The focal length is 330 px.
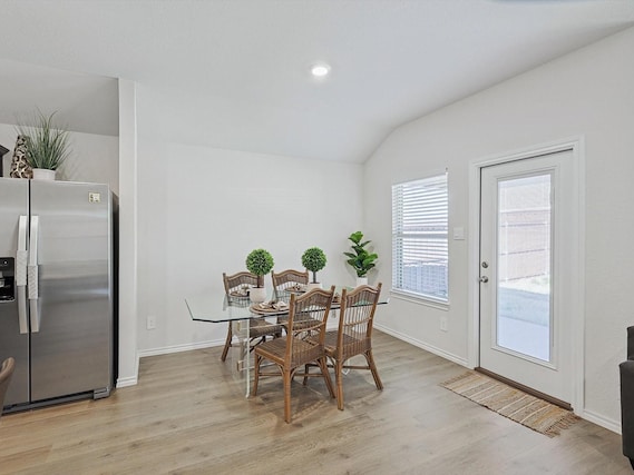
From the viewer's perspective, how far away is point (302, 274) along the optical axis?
3.96 meters

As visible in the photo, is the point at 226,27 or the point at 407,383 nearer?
the point at 226,27

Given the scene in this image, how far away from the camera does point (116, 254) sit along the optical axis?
3.16 m

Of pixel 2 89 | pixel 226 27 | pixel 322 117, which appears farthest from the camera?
pixel 322 117

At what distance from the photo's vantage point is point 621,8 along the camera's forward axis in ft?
7.14

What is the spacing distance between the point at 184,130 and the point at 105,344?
2.33 m

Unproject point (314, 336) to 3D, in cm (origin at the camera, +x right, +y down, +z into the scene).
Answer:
(-2, 82, 278)

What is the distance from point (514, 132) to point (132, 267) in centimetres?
367

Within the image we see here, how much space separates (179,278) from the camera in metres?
3.88

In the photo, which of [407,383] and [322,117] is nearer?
[407,383]

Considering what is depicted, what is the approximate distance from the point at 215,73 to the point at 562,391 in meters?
3.89

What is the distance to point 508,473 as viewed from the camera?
2.00 meters

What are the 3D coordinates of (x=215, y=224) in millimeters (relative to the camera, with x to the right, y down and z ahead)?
(-1262, -168, 4094)

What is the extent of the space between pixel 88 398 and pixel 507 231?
398 cm

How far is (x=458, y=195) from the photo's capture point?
3.66 metres

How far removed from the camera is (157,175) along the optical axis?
376 cm

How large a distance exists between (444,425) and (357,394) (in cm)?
72

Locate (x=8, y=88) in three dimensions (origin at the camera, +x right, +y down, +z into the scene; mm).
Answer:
(-2657, -1286, 2759)

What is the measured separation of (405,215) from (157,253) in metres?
3.10

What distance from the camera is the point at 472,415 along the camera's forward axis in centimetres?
262

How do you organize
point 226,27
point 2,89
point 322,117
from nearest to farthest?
point 226,27
point 2,89
point 322,117

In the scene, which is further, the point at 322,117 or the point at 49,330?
the point at 322,117

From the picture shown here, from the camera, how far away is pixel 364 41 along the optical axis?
2.47m
